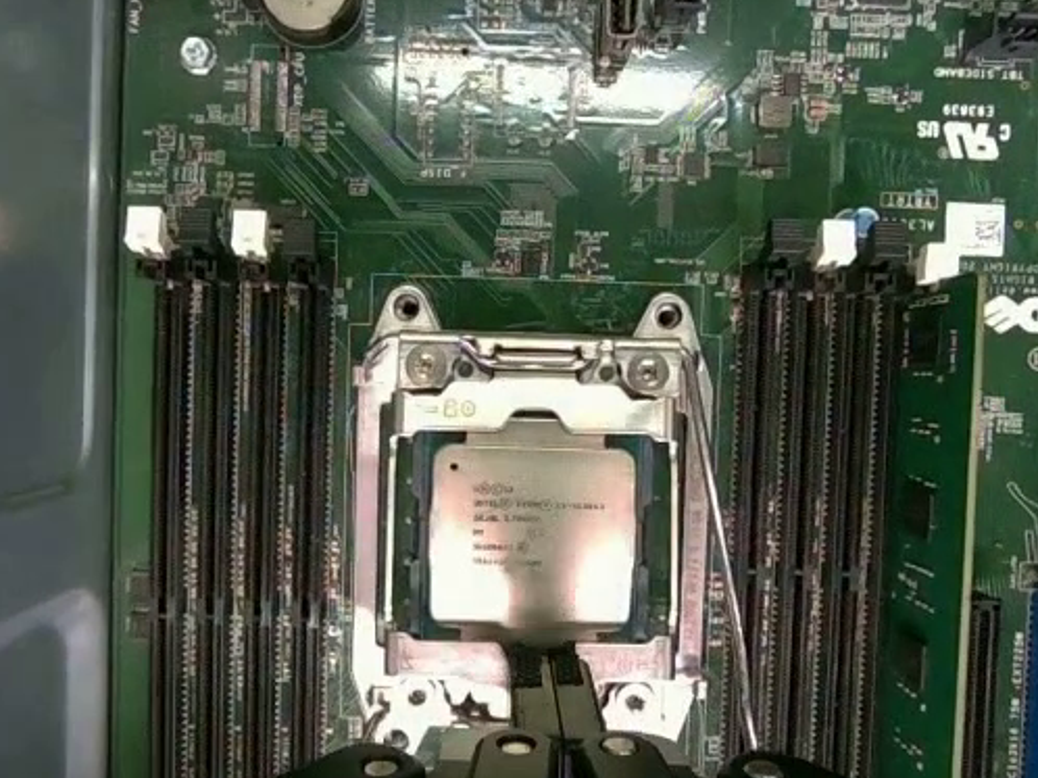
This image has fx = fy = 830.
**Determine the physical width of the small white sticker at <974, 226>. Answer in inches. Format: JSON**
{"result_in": 0.5}

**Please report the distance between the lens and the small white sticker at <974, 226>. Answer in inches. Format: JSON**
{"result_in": 7.1}

